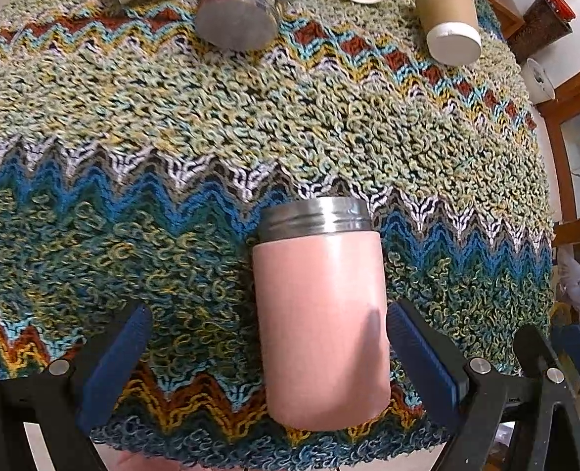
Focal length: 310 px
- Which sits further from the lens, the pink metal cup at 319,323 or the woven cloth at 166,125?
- The woven cloth
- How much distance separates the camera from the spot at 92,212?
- About 15.9 centimeters
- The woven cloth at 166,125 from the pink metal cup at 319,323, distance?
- About 15.0 centimeters
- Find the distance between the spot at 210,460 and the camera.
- About 15.3 centimeters
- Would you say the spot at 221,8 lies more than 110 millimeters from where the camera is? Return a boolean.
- True
